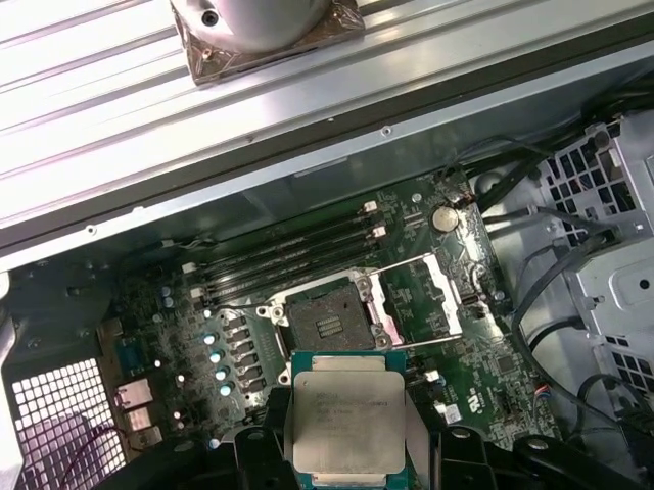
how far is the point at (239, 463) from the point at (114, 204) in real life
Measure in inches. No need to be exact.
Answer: 5 inches
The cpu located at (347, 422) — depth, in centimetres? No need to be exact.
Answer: 15 centimetres
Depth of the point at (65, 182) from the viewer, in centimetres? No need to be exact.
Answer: 35 centimetres
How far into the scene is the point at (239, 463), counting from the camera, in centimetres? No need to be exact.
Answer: 10 centimetres
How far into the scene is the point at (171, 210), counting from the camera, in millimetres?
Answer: 180 millimetres
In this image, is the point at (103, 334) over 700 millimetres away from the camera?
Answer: no
